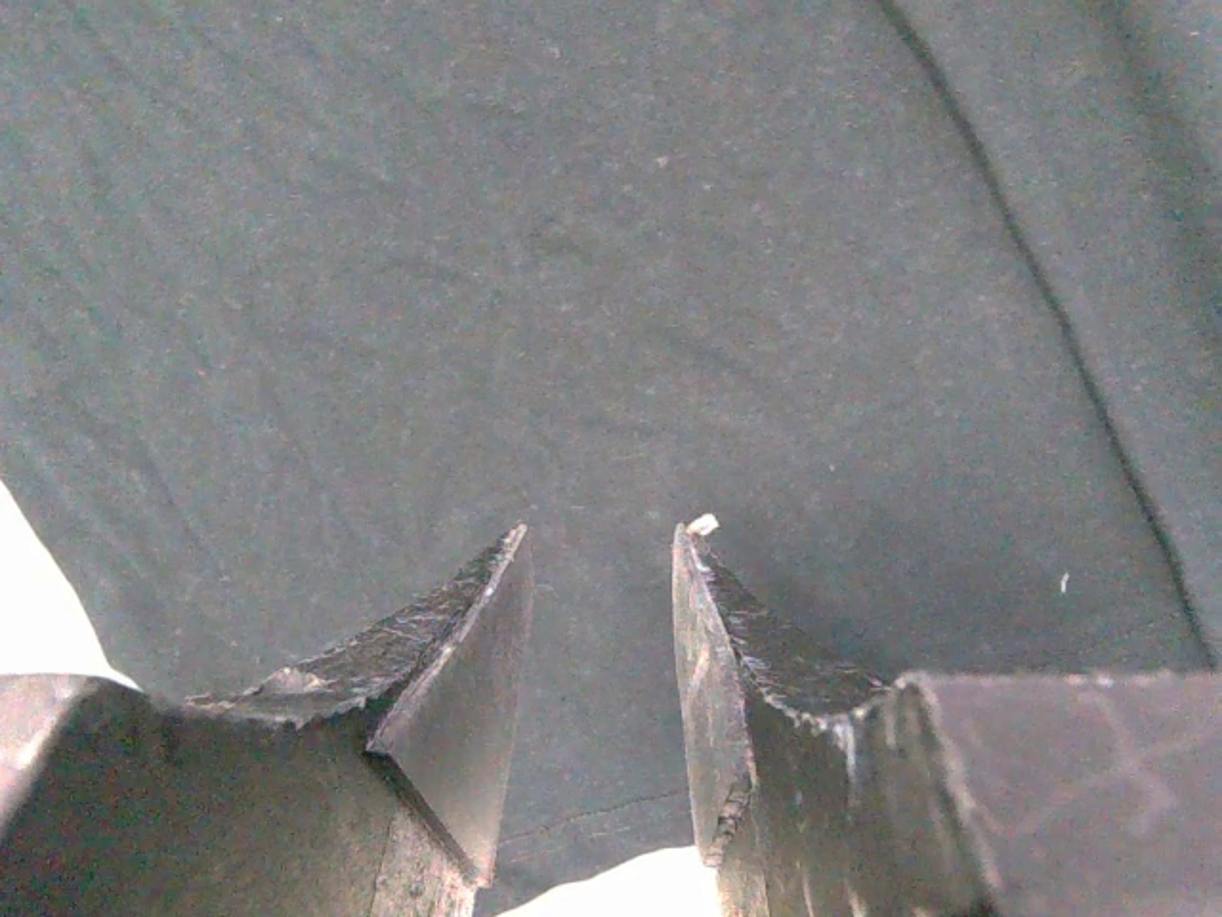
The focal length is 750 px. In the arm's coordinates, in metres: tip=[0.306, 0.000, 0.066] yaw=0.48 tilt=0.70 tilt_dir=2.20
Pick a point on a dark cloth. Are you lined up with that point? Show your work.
Dark cloth: at (379, 285)
Going straight down, the gripper lands at: (635, 484)
Gap right in the picture ≈ -0.069 m
Gap up in the picture ≈ 0.053 m
Picture right, in the arm's axes = (cos(yaw), sin(yaw)) = (cos(0.48), sin(0.48)) = (0.887, 0.462)
Picture up, in the arm's axes = (-sin(yaw), cos(yaw)) = (-0.462, 0.887)
Move = gap right × picture right + gap up × picture up = -0.069 × (0.887, 0.462) + 0.053 × (-0.462, 0.887) = (-0.086, 0.015) m
Target = tip + move = (0.306, 0.000) + (-0.086, 0.015) = (0.220, 0.015) m
Length of the move = √((-0.086)² + 0.015²) = 0.087 m
Lined up (within 0.02 m)? 0.087 ≥ 0.02, so no
